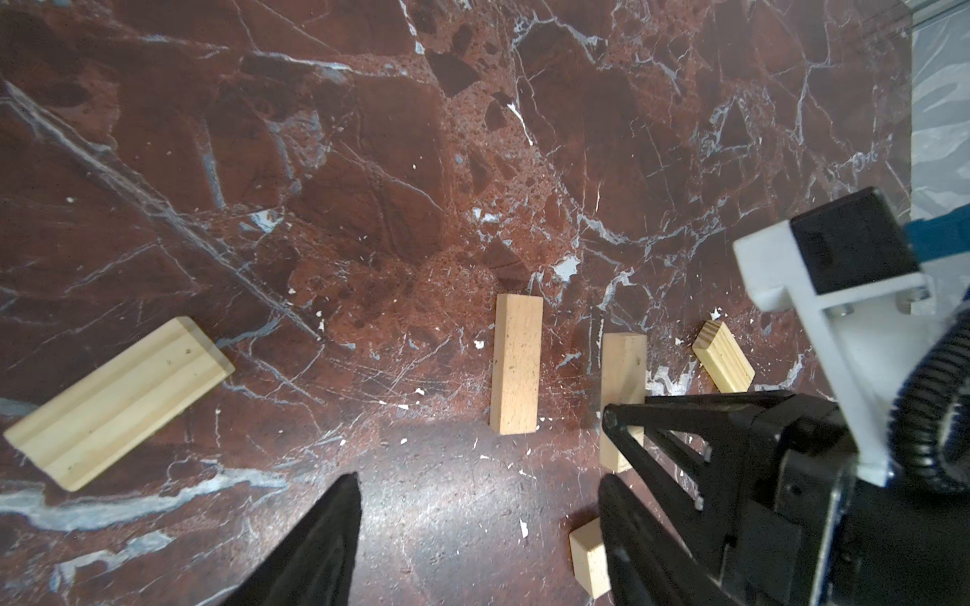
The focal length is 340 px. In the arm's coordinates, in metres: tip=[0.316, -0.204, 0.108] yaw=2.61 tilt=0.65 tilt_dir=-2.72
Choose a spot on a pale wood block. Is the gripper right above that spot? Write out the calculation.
Pale wood block: at (719, 352)
Spot straight below the gripper: (405, 410)
Offset right in the image ≈ 0.245 m
Offset up in the image ≈ 0.022 m
Image right, in the arm's axes = (cos(yaw), sin(yaw)) = (cos(2.61), sin(2.61)) = (-0.862, 0.507)
Image up, in the arm's axes = (-sin(yaw), cos(yaw)) = (-0.507, -0.862)
Move = offset right · image right + offset up · image up = 0.245 · (-0.862, 0.507) + 0.022 · (-0.507, -0.862) = (-0.222, 0.105) m
New position = tip + move = (0.316, -0.204) + (-0.222, 0.105) = (0.094, -0.099) m
Distance to move = √((-0.222)² + 0.105²) = 0.246 m
Lined up (within 0.02 m)? 0.246 ≥ 0.02, so no
